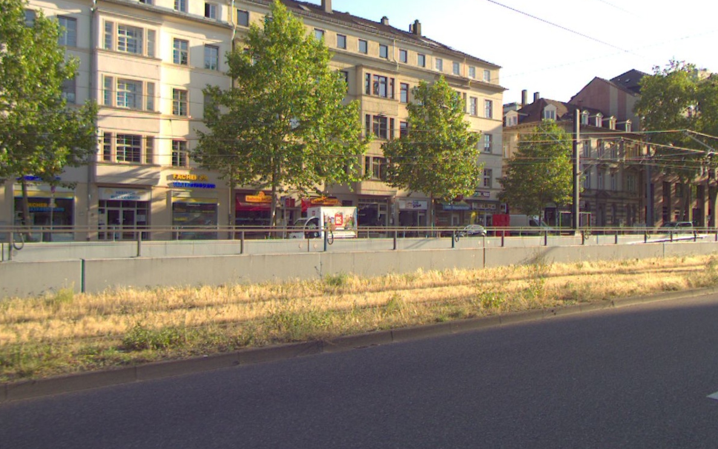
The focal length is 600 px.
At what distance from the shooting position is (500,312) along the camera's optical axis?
8.36 meters

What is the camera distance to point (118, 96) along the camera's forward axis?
45.3 m

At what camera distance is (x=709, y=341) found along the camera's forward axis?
7.19m

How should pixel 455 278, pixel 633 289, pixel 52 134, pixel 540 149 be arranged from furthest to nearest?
pixel 540 149 → pixel 52 134 → pixel 455 278 → pixel 633 289

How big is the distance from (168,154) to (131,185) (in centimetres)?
328

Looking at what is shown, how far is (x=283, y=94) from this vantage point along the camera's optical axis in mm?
34246

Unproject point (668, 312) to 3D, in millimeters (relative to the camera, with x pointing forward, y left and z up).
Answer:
(9053, -4504, -1234)

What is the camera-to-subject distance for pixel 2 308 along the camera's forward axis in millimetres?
7690

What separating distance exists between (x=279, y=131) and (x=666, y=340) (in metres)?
31.9

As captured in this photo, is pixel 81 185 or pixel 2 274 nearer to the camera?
pixel 2 274

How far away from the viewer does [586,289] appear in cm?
1041

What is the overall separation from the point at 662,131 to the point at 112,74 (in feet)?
214

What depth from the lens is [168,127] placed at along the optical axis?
39927 mm

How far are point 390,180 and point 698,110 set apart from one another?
4850 centimetres

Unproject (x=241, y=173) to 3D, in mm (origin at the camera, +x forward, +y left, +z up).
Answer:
(38733, 7805, 3209)

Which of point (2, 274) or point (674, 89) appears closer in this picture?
point (2, 274)

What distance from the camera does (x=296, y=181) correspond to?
1579 inches

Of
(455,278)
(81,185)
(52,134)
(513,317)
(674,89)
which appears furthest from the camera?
(674,89)

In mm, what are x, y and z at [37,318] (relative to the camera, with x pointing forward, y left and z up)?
(7145, 3978, -1111)

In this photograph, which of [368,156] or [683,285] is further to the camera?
[368,156]

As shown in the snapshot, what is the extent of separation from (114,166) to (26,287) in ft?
100

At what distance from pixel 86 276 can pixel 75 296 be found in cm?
92

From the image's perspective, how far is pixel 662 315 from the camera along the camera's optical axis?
29.1 ft
